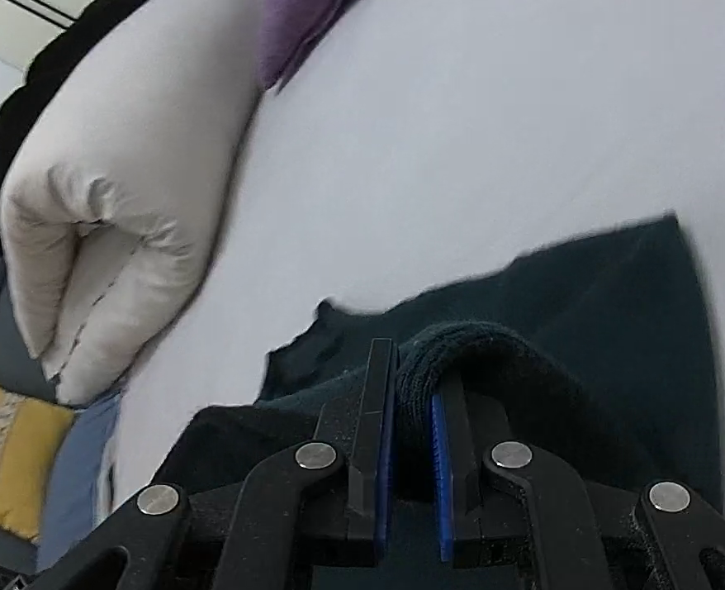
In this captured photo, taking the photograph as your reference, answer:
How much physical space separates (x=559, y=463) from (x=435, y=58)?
38.3 cm

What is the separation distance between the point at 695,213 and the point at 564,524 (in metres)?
0.162

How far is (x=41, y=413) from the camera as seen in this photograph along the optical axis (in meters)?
1.349

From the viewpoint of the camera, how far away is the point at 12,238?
0.682 metres

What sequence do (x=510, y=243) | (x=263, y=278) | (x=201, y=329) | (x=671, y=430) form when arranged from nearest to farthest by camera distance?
(x=671, y=430)
(x=510, y=243)
(x=263, y=278)
(x=201, y=329)

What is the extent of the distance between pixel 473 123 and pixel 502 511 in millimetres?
288

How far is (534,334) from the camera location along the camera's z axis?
213mm

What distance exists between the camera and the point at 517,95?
0.286 m

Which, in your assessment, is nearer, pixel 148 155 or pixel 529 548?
pixel 529 548

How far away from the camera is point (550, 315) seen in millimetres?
213

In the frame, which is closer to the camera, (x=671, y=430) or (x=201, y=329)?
(x=671, y=430)

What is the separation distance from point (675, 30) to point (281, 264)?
0.407 metres

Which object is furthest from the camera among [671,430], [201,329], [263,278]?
[201,329]

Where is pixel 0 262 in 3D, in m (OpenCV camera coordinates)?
(-1.364, -0.074, 1.556)

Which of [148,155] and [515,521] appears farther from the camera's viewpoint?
[148,155]

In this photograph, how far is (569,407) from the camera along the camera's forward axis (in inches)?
4.98

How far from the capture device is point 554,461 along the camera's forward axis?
0.079 metres

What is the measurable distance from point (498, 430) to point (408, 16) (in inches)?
18.87

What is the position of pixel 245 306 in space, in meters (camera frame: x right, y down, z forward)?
(-0.130, 0.015, 0.559)

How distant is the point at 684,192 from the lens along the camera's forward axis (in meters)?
0.177

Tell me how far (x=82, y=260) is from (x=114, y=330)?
0.459ft

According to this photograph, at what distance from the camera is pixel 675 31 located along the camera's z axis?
7.59 inches

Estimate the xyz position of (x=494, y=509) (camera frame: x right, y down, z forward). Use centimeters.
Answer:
(2.0, 3.5, 7.5)
